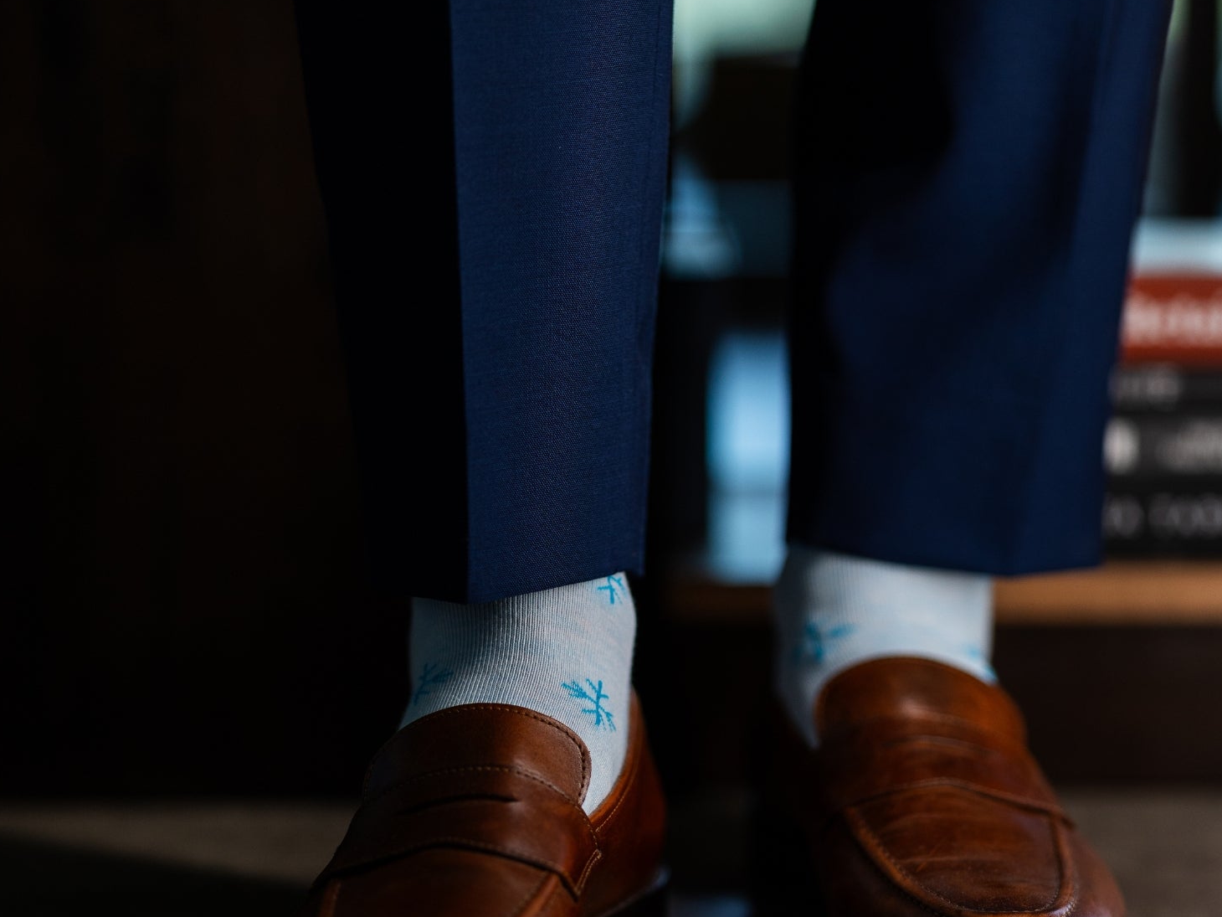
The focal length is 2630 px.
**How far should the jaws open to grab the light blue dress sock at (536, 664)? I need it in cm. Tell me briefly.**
The light blue dress sock at (536, 664): about 8.8 cm.

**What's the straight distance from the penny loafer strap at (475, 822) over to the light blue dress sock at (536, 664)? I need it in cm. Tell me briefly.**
Close to 8.9 cm.

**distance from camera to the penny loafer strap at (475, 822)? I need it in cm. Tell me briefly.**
97.8 cm from the camera.

